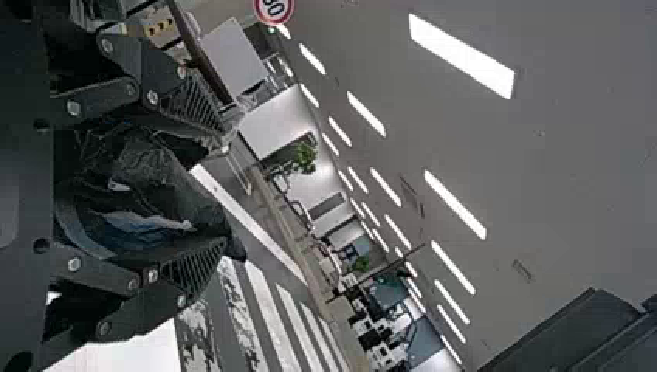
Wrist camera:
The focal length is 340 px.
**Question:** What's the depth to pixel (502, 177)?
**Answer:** 3.31 m.

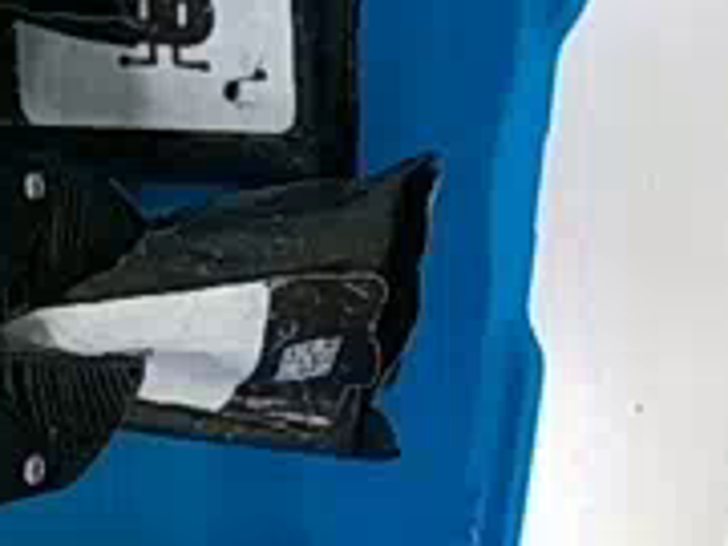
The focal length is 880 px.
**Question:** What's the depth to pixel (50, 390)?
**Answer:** 0.16 m.

